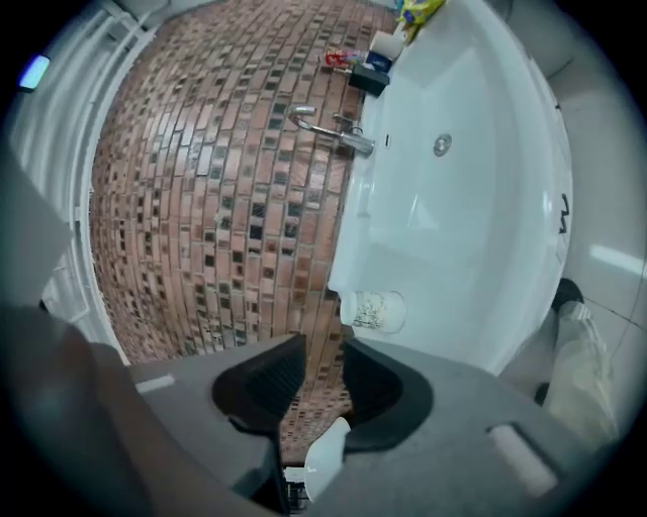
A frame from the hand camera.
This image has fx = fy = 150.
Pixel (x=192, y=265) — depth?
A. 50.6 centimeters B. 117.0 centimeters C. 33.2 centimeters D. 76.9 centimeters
A.
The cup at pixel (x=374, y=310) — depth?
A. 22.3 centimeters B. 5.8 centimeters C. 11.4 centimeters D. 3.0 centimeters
A.
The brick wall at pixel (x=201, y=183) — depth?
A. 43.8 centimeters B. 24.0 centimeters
A.
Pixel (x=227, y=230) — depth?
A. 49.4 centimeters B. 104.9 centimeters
A.
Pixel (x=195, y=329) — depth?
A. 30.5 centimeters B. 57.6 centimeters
B.
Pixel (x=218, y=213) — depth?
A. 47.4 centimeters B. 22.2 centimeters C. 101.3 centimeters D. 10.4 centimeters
A.
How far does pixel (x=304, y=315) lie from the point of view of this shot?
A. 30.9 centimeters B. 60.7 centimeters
B.
